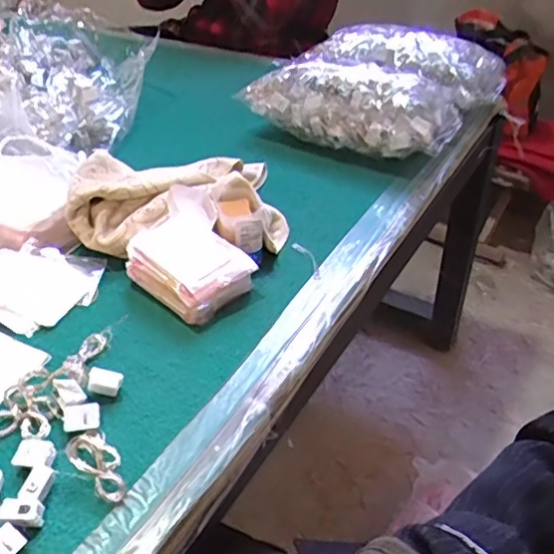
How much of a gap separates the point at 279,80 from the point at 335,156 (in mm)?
144

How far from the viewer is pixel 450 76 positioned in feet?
2.78

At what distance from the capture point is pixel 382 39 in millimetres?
942

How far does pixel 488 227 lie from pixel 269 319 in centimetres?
116.4

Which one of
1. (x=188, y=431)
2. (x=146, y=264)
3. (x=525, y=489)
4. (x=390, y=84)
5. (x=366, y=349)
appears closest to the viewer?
(x=525, y=489)

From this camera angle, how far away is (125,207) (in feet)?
2.15

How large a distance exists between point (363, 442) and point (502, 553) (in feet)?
2.92

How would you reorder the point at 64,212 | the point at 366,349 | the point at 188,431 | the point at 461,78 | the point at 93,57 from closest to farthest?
1. the point at 188,431
2. the point at 64,212
3. the point at 461,78
4. the point at 93,57
5. the point at 366,349

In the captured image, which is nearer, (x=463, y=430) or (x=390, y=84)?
(x=390, y=84)

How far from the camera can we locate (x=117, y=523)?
412 mm

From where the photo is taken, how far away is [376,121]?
0.77 metres

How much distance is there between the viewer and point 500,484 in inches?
11.77

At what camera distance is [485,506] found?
0.30 meters

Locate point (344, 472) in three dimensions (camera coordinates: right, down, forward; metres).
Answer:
(0.126, 0.368, 1.095)

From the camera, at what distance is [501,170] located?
4.572ft

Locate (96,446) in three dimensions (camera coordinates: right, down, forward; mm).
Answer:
(-139, 130, 447)

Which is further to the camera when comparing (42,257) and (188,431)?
(42,257)

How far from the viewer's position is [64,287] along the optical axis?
598mm

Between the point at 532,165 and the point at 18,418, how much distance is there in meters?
1.27

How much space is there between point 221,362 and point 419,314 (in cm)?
87.0

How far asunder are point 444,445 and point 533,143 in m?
0.72

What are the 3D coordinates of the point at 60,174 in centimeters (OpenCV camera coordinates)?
(-24.4, -11.5, 65.4)

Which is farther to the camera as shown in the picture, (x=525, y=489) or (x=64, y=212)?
(x=64, y=212)
